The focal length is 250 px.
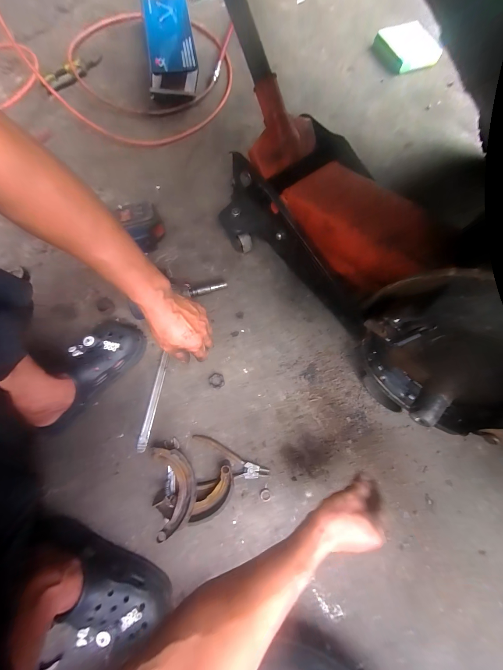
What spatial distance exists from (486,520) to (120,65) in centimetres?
143.3

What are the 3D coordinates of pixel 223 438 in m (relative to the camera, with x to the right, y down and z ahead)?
(-0.056, 0.206, 0.489)

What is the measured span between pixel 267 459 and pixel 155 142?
2.717 feet

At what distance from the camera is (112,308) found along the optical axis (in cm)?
53.0

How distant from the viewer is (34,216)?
218mm

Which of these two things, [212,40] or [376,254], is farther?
[212,40]

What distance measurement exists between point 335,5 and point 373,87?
0.407m

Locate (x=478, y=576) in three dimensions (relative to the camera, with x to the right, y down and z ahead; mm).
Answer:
(408, 434, 444)

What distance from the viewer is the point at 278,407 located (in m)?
0.506

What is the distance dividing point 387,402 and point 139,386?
19.54 inches

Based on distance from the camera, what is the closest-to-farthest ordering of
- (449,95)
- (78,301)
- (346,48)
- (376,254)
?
(376,254)
(78,301)
(449,95)
(346,48)

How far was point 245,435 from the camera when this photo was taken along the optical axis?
1.616ft

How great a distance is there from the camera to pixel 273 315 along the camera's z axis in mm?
549

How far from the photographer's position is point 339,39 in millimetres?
880

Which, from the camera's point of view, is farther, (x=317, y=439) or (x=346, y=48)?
(x=346, y=48)

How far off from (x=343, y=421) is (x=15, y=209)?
1.847 ft

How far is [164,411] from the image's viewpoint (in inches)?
19.50

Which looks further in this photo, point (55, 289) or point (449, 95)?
point (449, 95)

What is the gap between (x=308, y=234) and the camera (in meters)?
0.433

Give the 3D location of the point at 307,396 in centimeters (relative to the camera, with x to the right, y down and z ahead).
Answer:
(11.6, 12.7, 51.1)

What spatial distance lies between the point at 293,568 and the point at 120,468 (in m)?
0.351

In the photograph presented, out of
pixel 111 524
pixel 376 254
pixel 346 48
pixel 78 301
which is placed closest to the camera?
pixel 376 254

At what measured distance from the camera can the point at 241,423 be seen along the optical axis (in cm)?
49.9
